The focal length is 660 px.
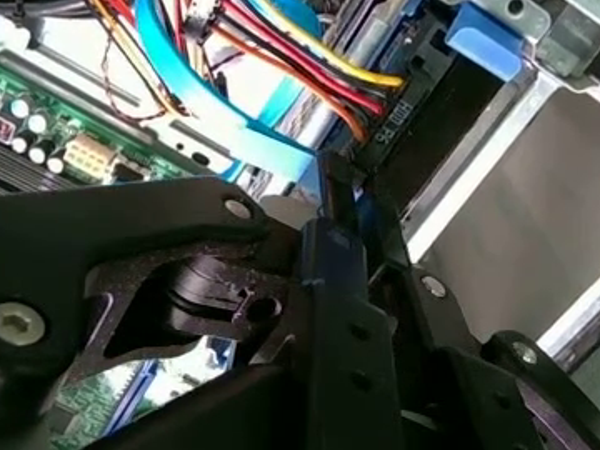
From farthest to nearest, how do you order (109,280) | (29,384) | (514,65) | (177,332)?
1. (514,65)
2. (177,332)
3. (109,280)
4. (29,384)

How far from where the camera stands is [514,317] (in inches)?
8.85

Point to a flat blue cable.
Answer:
[217,100]

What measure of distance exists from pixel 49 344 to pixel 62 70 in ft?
0.852

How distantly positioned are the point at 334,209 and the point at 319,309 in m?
0.042

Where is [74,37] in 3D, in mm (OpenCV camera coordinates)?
(-101, -84, 296)

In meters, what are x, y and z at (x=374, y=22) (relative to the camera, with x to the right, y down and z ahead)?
(0.017, -0.047, 0.156)

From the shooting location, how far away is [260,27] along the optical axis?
5.76 inches

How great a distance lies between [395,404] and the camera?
0.082 m

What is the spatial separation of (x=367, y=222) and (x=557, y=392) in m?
0.052

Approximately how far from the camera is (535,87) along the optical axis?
151 mm

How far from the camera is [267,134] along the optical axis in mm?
158

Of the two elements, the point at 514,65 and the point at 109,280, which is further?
the point at 514,65

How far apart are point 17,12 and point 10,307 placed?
20.3cm

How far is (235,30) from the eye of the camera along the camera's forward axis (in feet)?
0.486

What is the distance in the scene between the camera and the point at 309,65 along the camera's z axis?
0.498ft

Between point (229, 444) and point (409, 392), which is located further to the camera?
point (409, 392)

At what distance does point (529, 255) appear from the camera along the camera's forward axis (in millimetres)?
236
